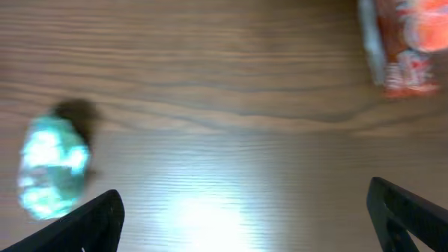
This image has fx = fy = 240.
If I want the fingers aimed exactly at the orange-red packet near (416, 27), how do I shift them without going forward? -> Right 15.9 centimeters, up 5.4 centimeters
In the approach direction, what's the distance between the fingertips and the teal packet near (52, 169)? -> Approximately 13.1 centimeters
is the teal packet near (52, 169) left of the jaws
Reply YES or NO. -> YES
